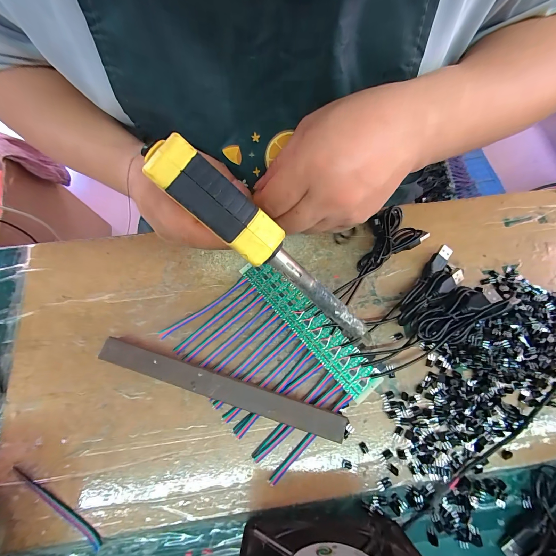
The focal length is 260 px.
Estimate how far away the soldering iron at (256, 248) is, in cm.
16.5
